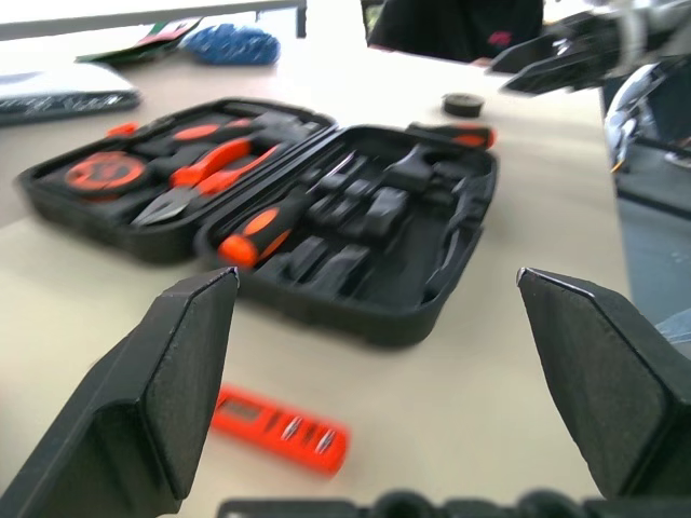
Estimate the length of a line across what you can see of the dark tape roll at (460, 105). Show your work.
True size ≈ 4.9 cm
Edge pixels: (441, 103), (481, 108)
Apparent size = √((481 − 441)² + (108 − 103)²) = 40 px
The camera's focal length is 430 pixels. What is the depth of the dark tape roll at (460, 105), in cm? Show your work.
Distance = focal length × true size / apparent size = 430 × 4.9 / 40 = 52.7 cm
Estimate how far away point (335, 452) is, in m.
0.155
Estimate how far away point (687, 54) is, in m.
0.373
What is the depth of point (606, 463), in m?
0.070
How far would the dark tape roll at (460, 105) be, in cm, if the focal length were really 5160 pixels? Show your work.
Distance = focal length × true size / apparent size = 5160 × 4.9 / 40 = 632.1 cm
